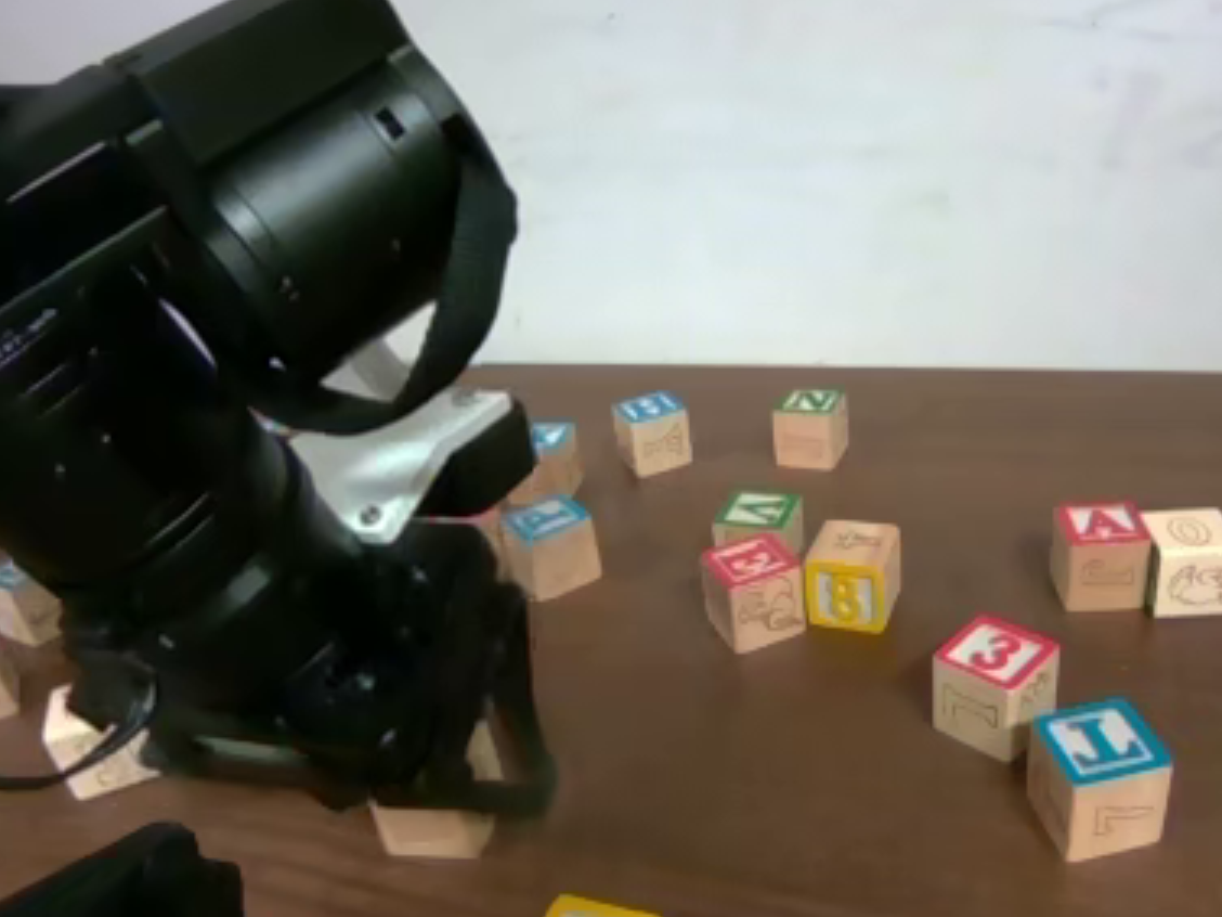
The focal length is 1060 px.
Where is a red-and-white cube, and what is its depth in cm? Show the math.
Position in the image: (996, 664)
Endpoints: (965, 738), (1020, 628)
Size in pixels = sqrt((1020 - 965)^2 + (738 - 628)^2) = 123 px
Actual size: about 4.0 cm
Distance = focal length * actual size / size in pixels = 1060 * 4.0 / 123 = 34.5 cm
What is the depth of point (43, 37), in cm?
66.6
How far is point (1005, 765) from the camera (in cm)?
33.9
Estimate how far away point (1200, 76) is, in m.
0.515
